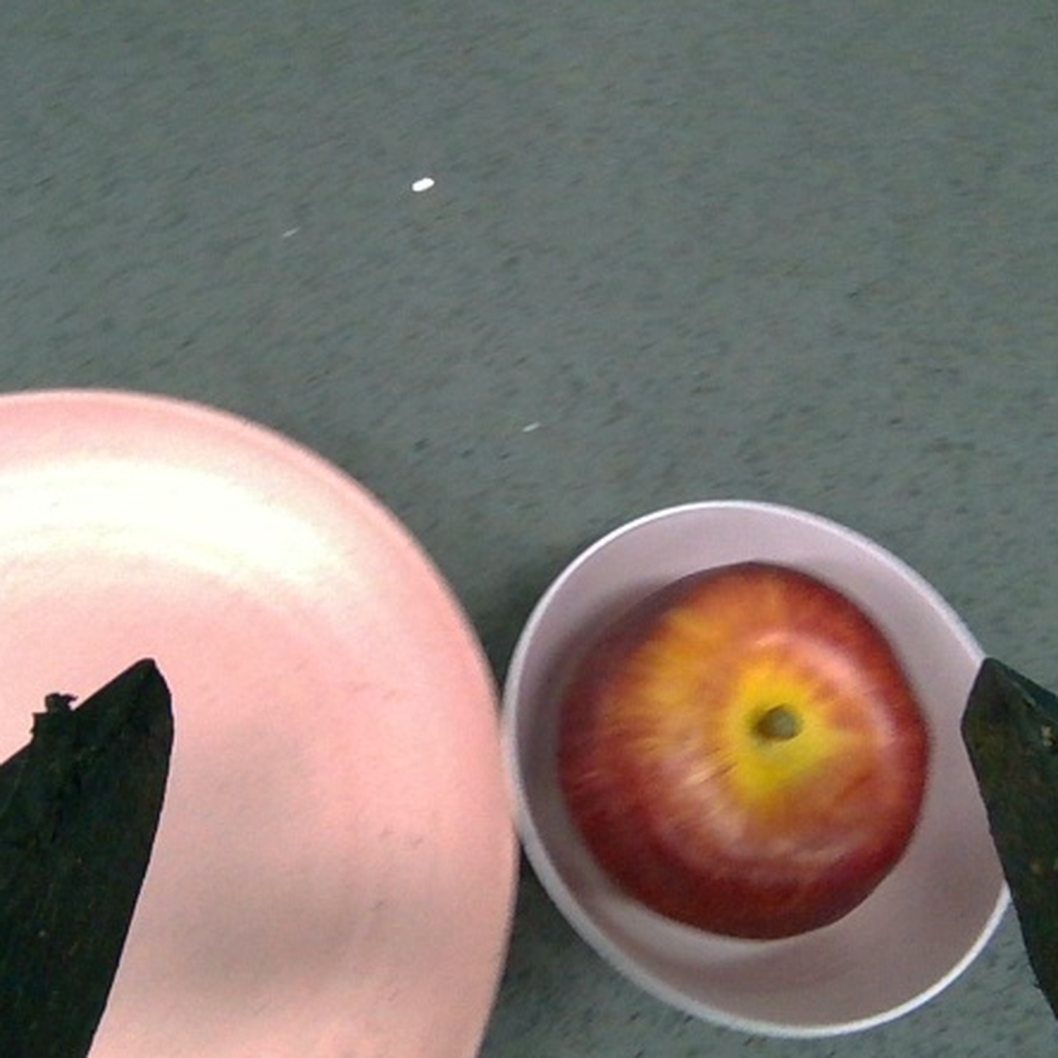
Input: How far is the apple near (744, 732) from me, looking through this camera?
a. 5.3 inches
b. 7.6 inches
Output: b
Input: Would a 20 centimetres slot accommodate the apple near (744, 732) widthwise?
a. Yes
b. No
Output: a
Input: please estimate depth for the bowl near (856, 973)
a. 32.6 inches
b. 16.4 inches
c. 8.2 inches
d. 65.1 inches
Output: c
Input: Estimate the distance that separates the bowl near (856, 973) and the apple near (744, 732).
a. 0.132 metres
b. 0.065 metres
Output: b
